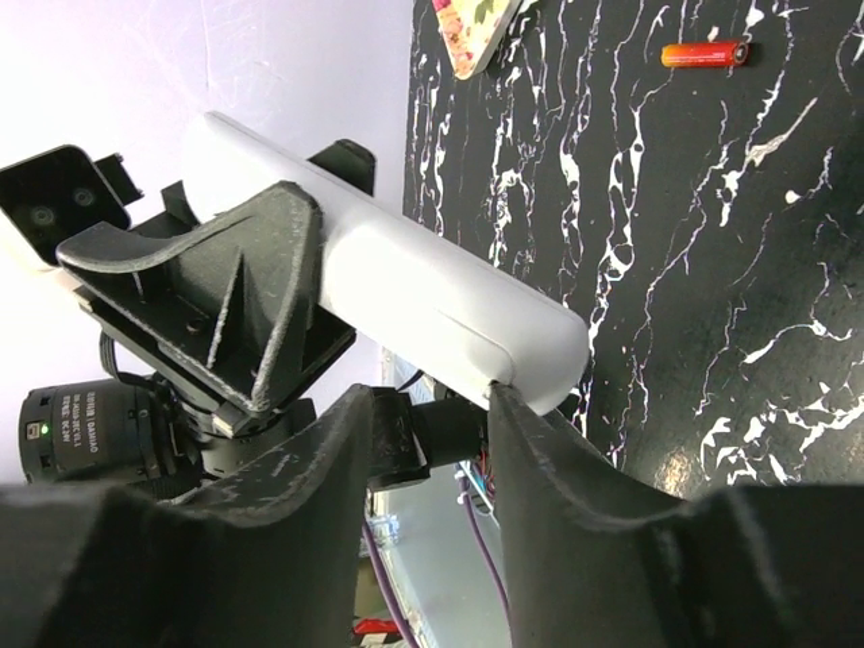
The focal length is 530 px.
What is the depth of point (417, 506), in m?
0.76
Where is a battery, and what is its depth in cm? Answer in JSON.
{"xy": [731, 53], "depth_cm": 23.4}
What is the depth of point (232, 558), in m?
0.05
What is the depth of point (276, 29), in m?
0.55
